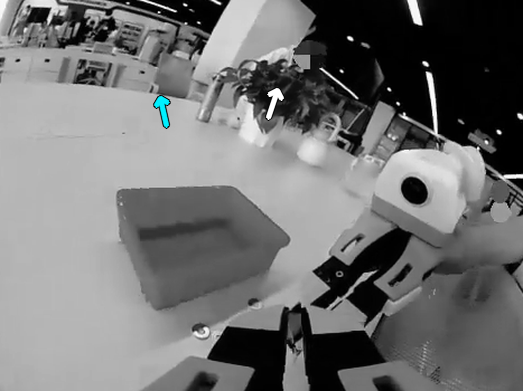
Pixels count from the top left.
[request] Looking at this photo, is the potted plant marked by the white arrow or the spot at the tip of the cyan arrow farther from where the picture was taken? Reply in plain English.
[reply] Farther: the spot at the tip of the cyan arrow
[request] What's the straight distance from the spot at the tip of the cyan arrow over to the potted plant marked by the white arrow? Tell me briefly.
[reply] 24.5 inches
